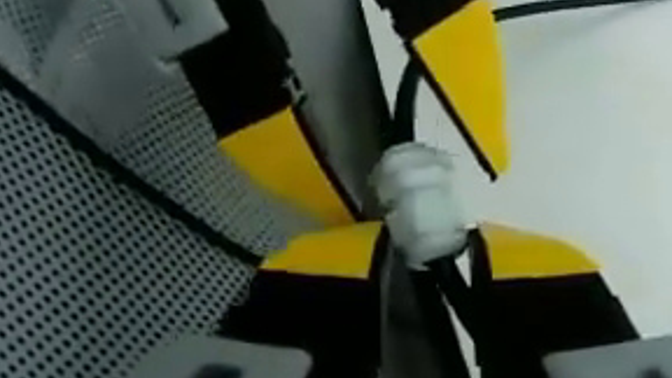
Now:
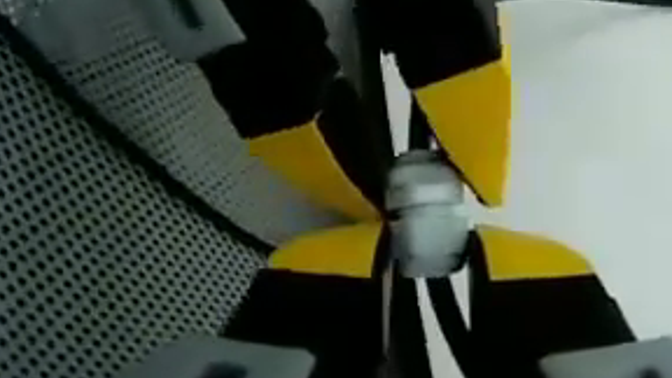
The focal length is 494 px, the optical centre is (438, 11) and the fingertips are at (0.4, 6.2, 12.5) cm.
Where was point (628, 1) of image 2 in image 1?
out of view
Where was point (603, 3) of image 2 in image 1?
[595, 4]
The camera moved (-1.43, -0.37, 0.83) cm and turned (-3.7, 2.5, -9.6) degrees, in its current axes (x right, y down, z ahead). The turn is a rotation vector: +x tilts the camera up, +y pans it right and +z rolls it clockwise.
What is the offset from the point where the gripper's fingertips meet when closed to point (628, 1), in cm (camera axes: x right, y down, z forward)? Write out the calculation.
Match in image 1: out of view, so can't triangulate
Estimated depth ≈ 28.6 cm
Right of the camera ≈ 11.6 cm
Down from the camera ≈ -0.7 cm
Offset = (right, down, depth) − fingertips = (11.6, -0.7, 28.6) − (0.4, 6.2, 12.5) = (11.2, -6.9, 16.1) cm
Between the fingers? no
